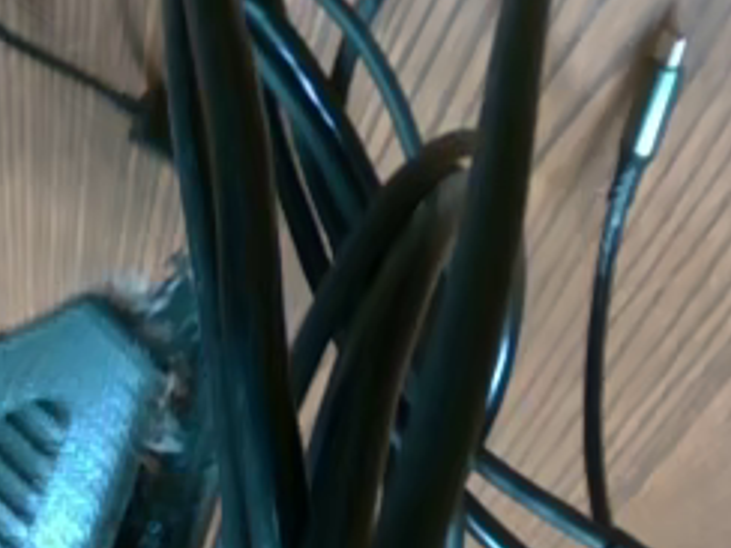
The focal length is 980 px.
Prompt: camera to the spot at <549, 226> distance pls
Response: roughly 293 mm

Prompt: i need the depth for the spot at <283, 477>
Response: roughly 79 mm

Prompt: Relative to the camera, is the spot at <558, 265> farther off than the spot at <678, 459>? (yes/no)
Response: no

Prompt: The spot at <693, 525> closer than the spot at <259, 387>? (yes/no)
Response: no

